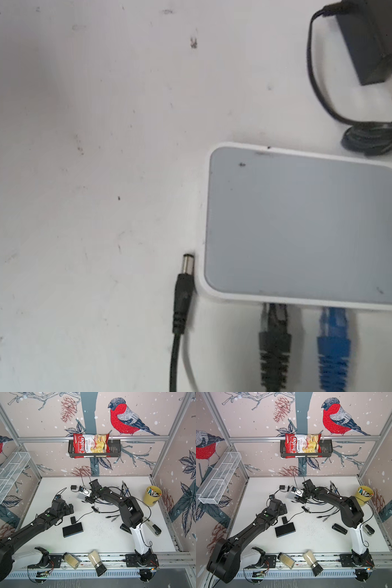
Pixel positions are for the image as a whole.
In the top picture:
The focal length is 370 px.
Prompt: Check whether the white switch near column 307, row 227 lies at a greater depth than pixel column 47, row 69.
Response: no

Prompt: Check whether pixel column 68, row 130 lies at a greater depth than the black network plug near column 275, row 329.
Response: yes

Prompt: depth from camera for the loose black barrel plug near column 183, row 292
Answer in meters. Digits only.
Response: 0.171

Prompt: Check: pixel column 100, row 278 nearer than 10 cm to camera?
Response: no

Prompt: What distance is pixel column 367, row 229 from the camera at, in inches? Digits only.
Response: 6.9

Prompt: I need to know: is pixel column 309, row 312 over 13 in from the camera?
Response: no

